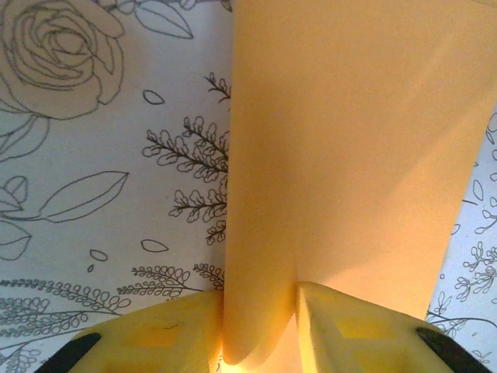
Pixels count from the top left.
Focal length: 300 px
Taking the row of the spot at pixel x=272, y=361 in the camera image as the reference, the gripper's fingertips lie above it.
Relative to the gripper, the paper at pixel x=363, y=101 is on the right.
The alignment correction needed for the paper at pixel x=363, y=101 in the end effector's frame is 29 millimeters right and 57 millimeters up.
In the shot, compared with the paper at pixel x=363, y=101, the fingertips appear lower.
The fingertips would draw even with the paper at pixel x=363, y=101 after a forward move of 15 millimeters.
